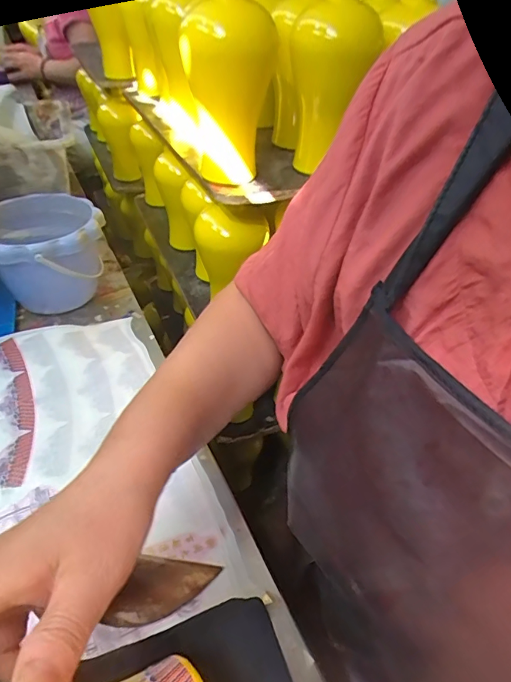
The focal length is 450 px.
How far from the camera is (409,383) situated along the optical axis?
21.2cm

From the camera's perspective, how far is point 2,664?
20.9 centimetres

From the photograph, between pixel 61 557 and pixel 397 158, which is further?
pixel 397 158

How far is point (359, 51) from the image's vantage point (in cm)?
50.5

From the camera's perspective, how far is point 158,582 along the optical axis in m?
0.23

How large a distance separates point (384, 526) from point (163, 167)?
2.362 feet

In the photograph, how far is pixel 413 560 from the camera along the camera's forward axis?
0.21 m

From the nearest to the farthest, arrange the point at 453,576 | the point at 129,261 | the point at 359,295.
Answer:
the point at 453,576
the point at 359,295
the point at 129,261

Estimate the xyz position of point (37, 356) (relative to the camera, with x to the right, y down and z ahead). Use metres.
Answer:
(-0.255, 0.019, 0.513)

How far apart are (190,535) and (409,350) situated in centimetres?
25.1

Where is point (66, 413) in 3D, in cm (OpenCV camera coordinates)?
(-19.8, 7.7, 45.9)

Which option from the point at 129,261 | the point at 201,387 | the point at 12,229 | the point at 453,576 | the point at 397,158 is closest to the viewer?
the point at 453,576

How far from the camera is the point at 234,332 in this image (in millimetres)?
343

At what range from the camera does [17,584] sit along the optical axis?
187mm

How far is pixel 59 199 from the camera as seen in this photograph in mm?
626

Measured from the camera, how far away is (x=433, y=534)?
0.20m

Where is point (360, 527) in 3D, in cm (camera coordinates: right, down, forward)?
(5.6, 10.0, 23.5)

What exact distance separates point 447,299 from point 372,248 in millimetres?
51

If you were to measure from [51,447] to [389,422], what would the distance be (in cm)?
34.2

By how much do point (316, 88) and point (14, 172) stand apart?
1.726 feet

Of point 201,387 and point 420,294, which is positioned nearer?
point 420,294

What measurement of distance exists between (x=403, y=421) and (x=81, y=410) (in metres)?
0.36
